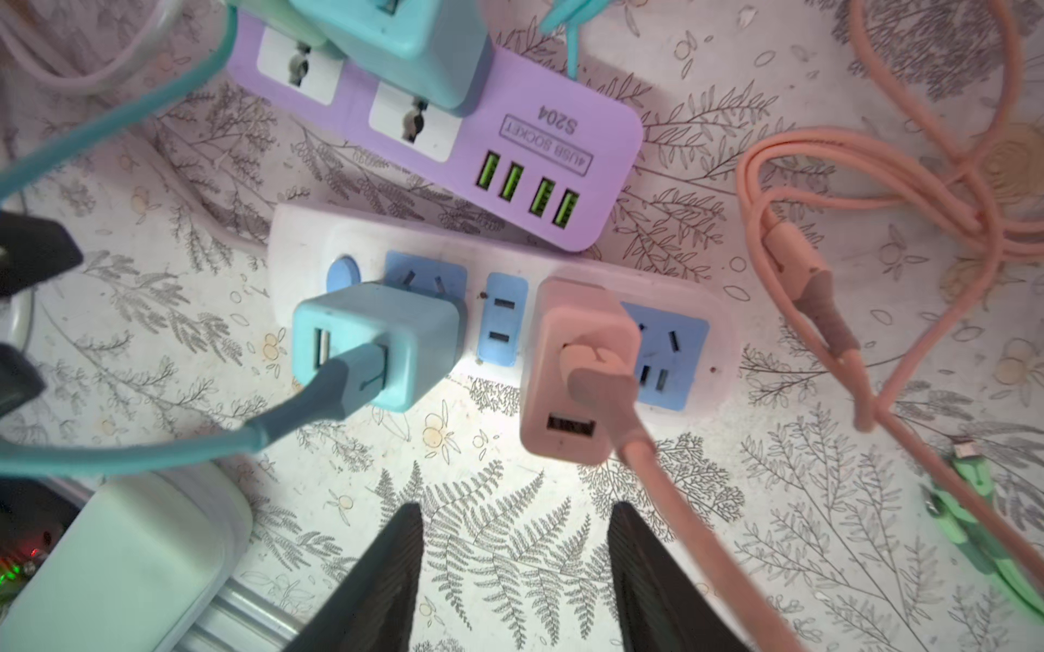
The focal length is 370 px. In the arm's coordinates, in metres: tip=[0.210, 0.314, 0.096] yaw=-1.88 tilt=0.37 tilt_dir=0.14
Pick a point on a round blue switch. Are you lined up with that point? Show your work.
Round blue switch: at (342, 275)
Where the gripper would land: (540, 404)
Error right in the image ~ -0.077 m
Error up in the image ~ 0.058 m
Image right, in the arm's axes = (cos(yaw), sin(yaw)) = (cos(-1.88), sin(-1.88)) = (-0.304, -0.953)
Image up, in the arm's axes = (-sin(yaw), cos(yaw)) = (0.953, -0.304)
Move = error right * image right + error up * image up = -0.077 * (-0.304, -0.953) + 0.058 * (0.953, -0.304) = (0.079, 0.056) m
New position = tip + move = (0.210, 0.314) + (0.079, 0.056) = (0.289, 0.370) m
Length of the move = sqrt(0.079**2 + 0.056**2) = 0.097 m
Lined up (within 0.02 m)? 0.097 >= 0.02, so no
